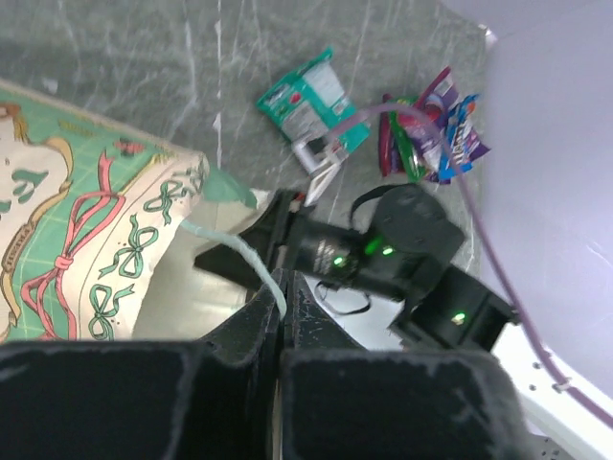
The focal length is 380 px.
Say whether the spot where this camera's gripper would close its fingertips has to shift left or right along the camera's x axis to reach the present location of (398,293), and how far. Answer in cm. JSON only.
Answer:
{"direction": "right", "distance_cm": 8.3}

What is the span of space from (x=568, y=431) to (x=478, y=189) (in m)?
0.603

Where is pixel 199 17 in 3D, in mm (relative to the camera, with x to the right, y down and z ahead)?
(-131, -266, 460)

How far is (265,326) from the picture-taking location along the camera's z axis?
0.090m

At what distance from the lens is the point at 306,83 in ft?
1.639

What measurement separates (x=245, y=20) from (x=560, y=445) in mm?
575

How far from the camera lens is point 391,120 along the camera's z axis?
58.1 cm

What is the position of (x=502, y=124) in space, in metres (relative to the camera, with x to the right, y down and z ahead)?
(0.438, -0.241, 0.828)

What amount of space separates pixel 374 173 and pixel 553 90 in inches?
17.04

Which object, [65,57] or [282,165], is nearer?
[65,57]

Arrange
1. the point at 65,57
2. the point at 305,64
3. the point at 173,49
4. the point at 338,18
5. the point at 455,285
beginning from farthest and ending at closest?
the point at 338,18 → the point at 305,64 → the point at 173,49 → the point at 65,57 → the point at 455,285

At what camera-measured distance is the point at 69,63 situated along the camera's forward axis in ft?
1.270

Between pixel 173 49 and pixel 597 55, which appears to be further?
pixel 597 55

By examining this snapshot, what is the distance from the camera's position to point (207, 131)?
47.2 cm

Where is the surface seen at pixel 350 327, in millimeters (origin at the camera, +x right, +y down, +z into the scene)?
(58, 123, 488)

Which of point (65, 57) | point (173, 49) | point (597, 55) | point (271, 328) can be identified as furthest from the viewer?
point (597, 55)

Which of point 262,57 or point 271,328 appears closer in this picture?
point 271,328

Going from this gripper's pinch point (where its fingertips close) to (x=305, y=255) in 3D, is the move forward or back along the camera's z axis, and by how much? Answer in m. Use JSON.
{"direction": "forward", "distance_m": 0.188}

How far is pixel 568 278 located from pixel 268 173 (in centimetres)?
62.5

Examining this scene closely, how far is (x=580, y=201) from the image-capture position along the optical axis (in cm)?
70.5

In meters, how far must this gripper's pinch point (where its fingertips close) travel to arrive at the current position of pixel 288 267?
0.187

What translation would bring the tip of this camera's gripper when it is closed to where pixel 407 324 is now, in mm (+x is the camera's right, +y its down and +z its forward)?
(87, 60, 173)

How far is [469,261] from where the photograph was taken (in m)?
0.801

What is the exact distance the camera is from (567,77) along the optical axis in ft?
2.359

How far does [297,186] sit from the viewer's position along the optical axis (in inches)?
21.64

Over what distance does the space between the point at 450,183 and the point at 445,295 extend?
17.28 inches

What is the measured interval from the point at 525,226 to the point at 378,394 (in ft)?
2.918
